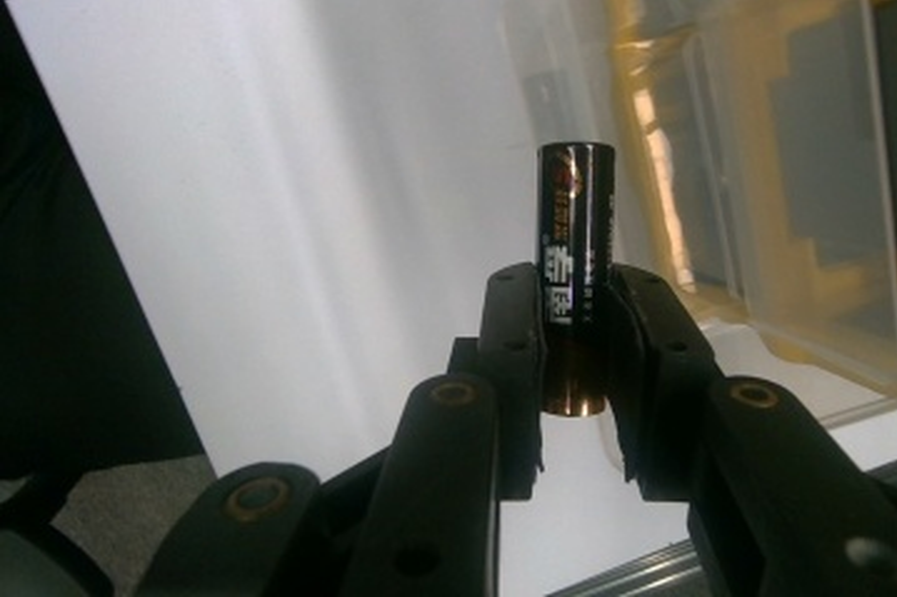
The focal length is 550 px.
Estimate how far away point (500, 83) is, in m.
0.30
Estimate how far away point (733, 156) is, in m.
0.20
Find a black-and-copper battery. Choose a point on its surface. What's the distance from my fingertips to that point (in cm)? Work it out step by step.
Where the fingertips would meet: pixel (571, 328), depth ~ 11.2 cm
Black-and-copper battery: pixel (575, 166), depth ~ 9.7 cm
Ahead = object depth - fingertip depth = 9.7 - 11.2 = -1.5 cm
Right of the fingertips ~ 0.0 cm
Down from the fingertips ~ -3.0 cm
Straight-line distance = sqrt(ahead**2 + right**2 + down**2) = sqrt((-1.5)**2 + 0.0**2 + (-3.0)**2) = 3.4 cm
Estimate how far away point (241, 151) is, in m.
0.28
